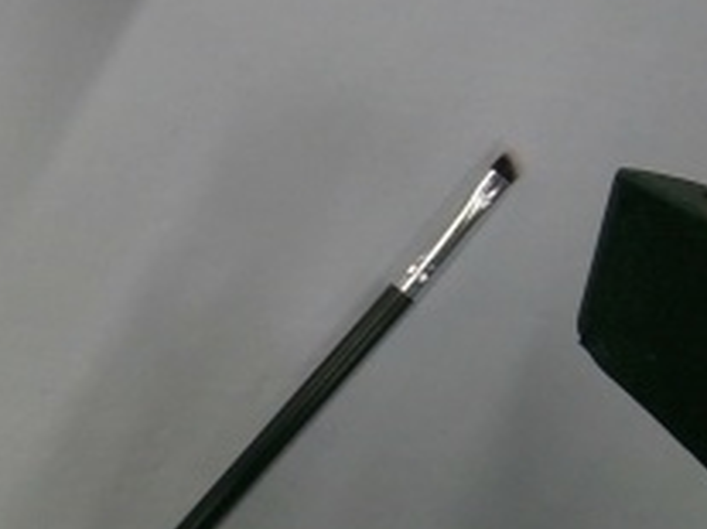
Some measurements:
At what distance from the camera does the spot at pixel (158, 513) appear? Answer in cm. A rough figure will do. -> About 15 cm from the camera.
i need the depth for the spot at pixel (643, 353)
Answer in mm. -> The depth is 98 mm.
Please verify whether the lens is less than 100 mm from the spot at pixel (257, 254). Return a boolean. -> false
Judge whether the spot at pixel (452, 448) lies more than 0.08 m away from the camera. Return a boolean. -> true
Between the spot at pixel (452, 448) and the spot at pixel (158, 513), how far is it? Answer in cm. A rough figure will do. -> roughly 6 cm
